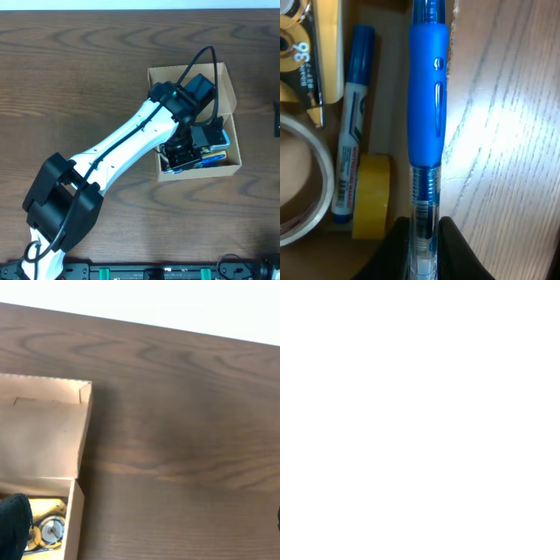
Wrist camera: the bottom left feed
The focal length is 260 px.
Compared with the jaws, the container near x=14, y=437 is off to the left.
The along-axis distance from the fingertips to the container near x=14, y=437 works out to 219 millimeters.
